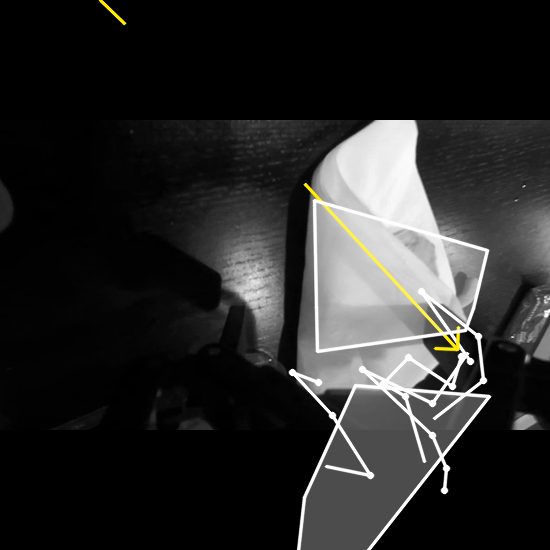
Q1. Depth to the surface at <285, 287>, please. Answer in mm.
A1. about 183 mm

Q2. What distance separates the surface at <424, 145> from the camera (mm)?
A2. about 180 mm

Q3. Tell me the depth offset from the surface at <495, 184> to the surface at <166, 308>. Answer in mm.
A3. about -67 mm

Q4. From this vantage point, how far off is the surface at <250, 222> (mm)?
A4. about 154 mm

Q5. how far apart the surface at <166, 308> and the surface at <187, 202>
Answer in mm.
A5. about 51 mm

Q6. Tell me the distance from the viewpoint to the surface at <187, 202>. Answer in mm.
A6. about 137 mm

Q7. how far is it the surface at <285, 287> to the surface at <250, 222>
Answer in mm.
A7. about 46 mm

